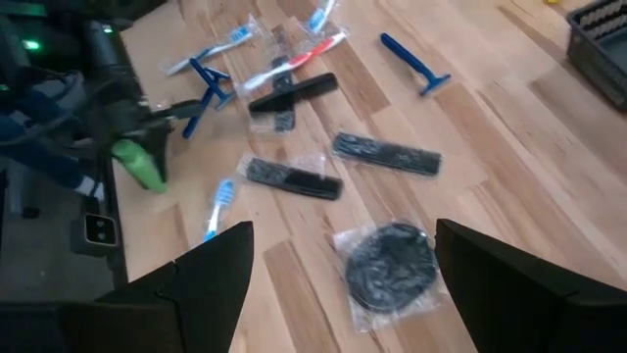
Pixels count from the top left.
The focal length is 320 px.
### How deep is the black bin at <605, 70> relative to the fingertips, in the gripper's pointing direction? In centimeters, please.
It's 22.5 centimeters.

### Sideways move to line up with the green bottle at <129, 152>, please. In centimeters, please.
I'd say 24.0 centimeters left.

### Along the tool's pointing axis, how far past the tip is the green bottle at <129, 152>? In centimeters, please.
26.9 centimeters.

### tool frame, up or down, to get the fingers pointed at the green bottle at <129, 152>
It's down in the gripper's frame.

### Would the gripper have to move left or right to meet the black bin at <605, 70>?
Should be right.

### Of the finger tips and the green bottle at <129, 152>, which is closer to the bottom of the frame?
The finger tips are closer to the bottom edge than the green bottle at <129, 152>.

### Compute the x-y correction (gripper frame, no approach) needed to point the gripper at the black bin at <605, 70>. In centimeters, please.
Shift 26.7 centimeters right and 4.5 centimeters up.

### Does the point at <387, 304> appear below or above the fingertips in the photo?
The point at <387, 304> appears below the fingertips in the photo.

